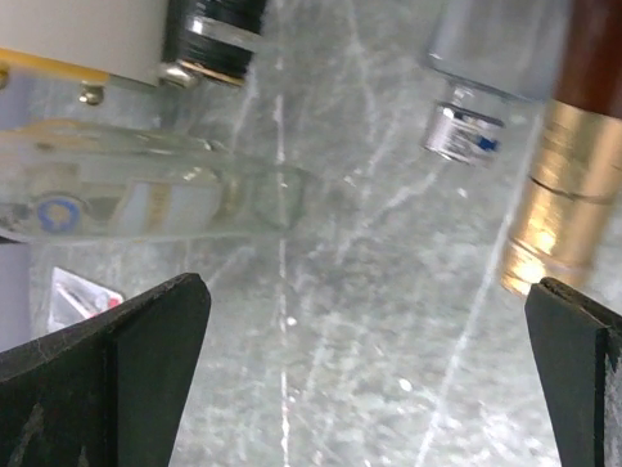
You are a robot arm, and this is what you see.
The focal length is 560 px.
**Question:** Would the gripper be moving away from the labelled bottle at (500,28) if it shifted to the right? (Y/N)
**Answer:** N

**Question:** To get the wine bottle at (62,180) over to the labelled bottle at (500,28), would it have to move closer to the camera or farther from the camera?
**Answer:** closer

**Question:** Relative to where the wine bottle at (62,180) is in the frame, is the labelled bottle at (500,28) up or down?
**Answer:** up

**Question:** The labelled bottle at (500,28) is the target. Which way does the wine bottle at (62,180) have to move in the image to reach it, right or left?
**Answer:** right

